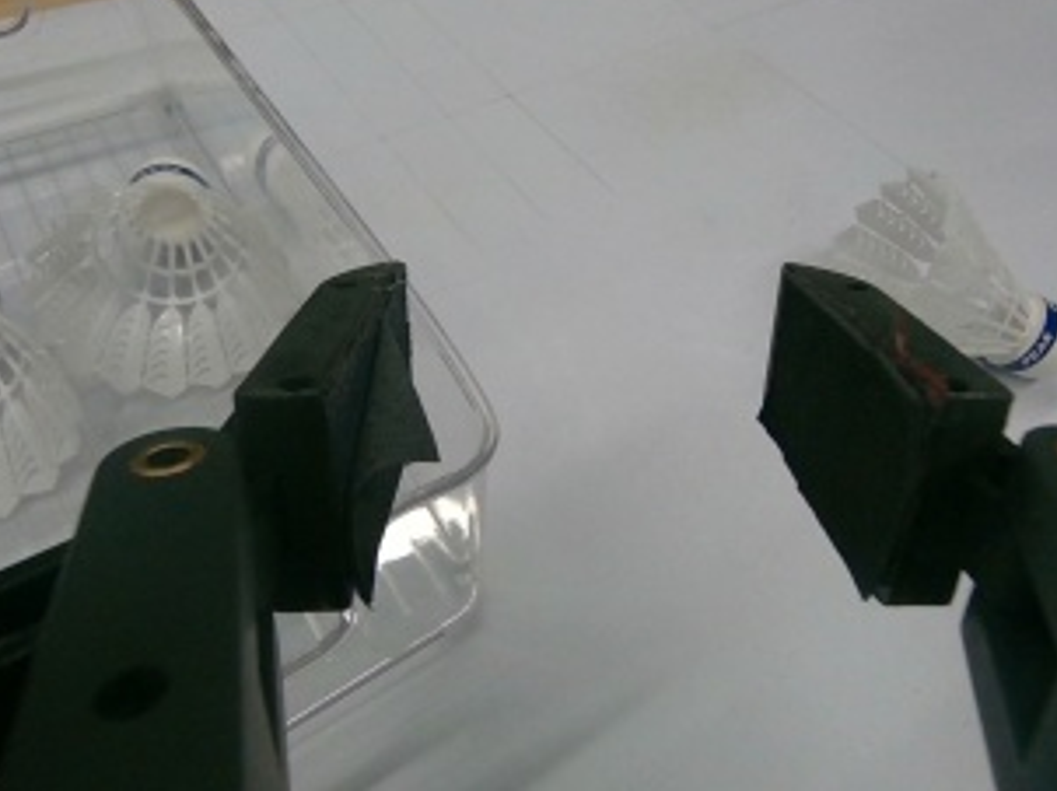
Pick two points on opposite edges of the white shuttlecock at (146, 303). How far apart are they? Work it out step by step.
Real size ~ 6.8 cm
Opposite edges: (78, 372), (239, 211)
Size in the image = sqrt((239 - 78)**2 + (372 - 211)**2) = 228 px
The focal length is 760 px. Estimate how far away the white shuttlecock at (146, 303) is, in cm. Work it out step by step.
Depth = focal length * real size / size in the image = 760 * 6.8 / 228 = 22.7 cm
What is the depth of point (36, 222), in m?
0.256
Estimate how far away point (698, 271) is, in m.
0.269
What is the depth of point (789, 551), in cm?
20.7
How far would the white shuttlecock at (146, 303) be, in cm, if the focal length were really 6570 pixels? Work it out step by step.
Depth = focal length * real size / size in the image = 6570 * 6.8 / 228 = 195.9 cm
